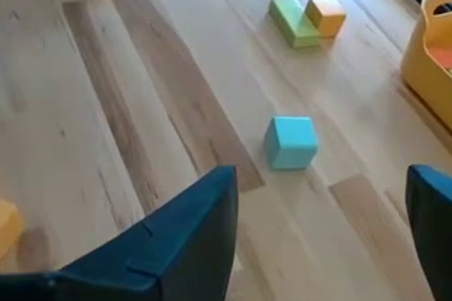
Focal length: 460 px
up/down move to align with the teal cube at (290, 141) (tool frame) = down 8.3 centimeters
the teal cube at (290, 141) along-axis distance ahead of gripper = 20.1 centimeters
